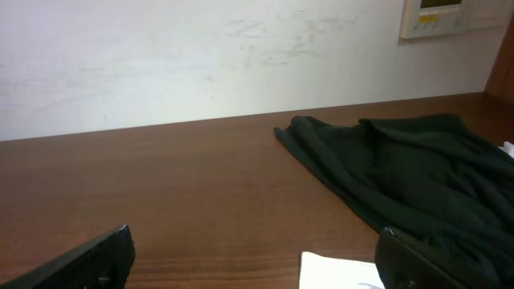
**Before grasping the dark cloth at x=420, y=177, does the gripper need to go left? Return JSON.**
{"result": false}

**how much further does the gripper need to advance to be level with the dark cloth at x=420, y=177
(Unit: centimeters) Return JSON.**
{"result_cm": 19.0}

